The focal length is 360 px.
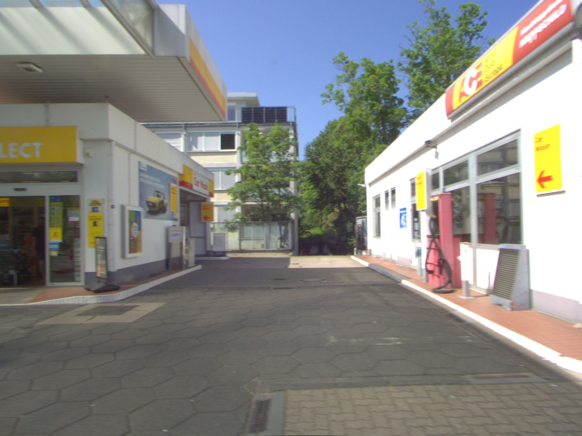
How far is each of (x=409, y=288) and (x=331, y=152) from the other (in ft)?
96.5

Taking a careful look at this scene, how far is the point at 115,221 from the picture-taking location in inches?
352

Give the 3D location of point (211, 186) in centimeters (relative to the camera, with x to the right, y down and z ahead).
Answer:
(-397, -149, 1812)

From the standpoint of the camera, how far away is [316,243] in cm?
3734

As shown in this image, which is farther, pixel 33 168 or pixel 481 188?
pixel 33 168

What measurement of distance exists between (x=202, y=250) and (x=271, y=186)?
6266 mm

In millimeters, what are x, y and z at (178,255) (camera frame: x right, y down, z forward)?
(-4190, 1346, 13528)

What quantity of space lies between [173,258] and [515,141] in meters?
10.8

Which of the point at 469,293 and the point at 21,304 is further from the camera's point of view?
the point at 21,304

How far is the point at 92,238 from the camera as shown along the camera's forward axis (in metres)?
8.75

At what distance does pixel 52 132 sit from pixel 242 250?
16113 millimetres

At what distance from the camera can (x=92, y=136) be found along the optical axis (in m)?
8.67

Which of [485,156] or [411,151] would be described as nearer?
[485,156]

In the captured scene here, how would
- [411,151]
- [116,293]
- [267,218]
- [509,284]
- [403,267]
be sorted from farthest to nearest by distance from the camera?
[267,218]
[403,267]
[411,151]
[116,293]
[509,284]

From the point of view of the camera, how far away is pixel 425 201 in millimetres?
8415

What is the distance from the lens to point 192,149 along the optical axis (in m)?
27.4

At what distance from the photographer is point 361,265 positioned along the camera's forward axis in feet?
48.5

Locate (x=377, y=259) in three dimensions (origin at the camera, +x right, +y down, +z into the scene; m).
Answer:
(3.93, 1.82, 16.06)

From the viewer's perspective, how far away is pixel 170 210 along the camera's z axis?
42.5 ft

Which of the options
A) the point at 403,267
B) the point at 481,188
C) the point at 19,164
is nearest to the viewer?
the point at 481,188

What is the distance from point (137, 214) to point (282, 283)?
4421mm

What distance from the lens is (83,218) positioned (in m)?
8.75

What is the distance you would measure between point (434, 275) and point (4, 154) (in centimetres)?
1016
